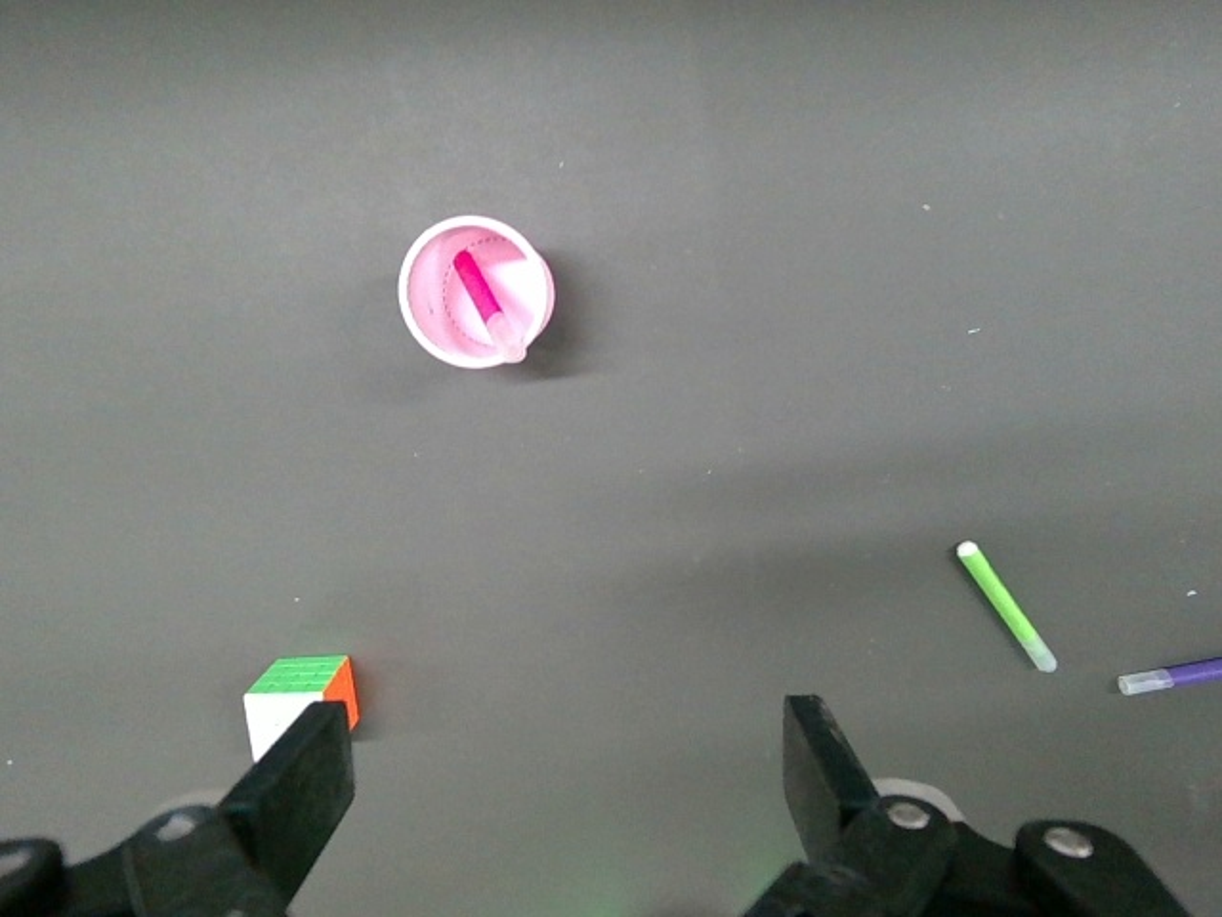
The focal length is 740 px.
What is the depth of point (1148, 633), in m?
0.597
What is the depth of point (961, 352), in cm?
55.0
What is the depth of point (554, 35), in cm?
50.5
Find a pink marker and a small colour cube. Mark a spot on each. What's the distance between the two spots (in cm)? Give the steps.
Pink marker: pixel (503, 333), depth ≈ 49.4 cm
Small colour cube: pixel (294, 682), depth ≈ 56.8 cm
Difference in the image plane ≈ 30.8 cm
Depth difference = 56.8 − 49.4 = 7.4 cm
Straight-line distance = √(difference in the image plane² + depth difference²) = √(30.8² + 7.4²) = 31.7 cm
